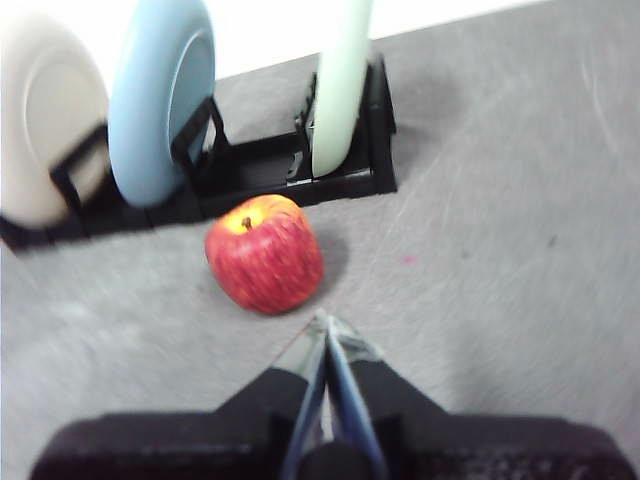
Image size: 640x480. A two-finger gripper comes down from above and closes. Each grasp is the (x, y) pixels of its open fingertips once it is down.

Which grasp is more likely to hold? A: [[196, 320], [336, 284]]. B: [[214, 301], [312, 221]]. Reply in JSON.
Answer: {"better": "B", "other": "misses"}

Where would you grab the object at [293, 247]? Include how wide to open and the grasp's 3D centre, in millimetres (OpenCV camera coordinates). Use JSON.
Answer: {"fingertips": [[202, 289], [327, 229]], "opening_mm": 90, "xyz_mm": [-40, 13, 295]}

